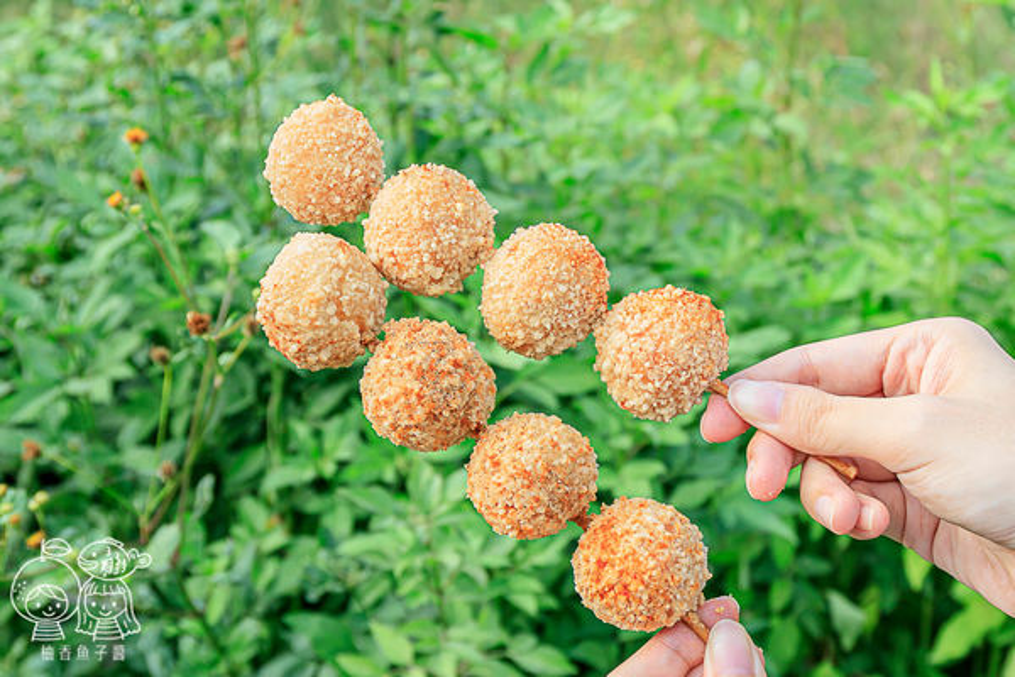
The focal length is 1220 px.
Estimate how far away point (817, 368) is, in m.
0.500
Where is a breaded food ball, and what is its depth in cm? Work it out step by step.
Position in the image: (640, 566)
Edge pixels: (577, 549), (706, 581)
Apparent span = √((706 - 577)² + (581 - 549)²) = 133 px
True span ≈ 4.2 cm
Depth = focal length · true span / apparent span = 1220 · 4.2 / 133 = 38.5 cm
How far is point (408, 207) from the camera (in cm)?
38.0
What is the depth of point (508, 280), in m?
0.383
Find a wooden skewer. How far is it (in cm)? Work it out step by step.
Position in the image: (824, 459)
Edge pixels: (711, 385), (855, 476)
Apparent span = √((855 - 711)² + (476 - 385)²) = 170 px
True span ≈ 5.8 cm
Depth = focal length · true span / apparent span = 1220 · 5.8 / 170 = 41.6 cm
